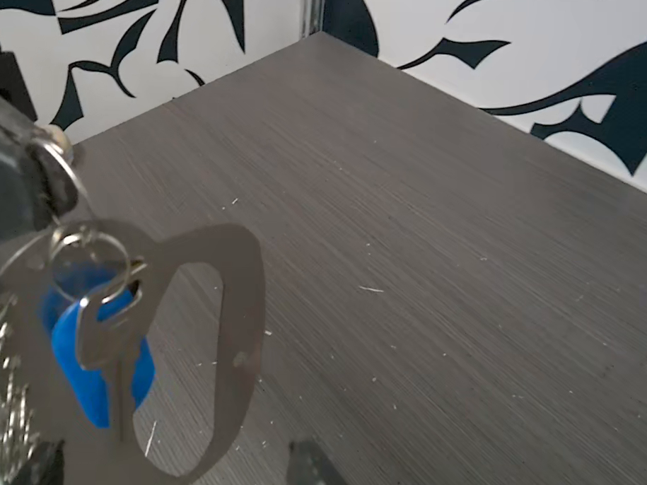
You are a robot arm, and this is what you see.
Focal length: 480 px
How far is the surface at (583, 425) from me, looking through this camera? about 0.470 m
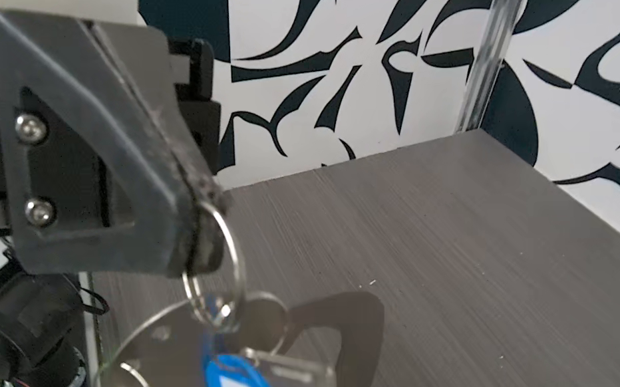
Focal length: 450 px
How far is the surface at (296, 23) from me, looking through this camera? about 0.693 m
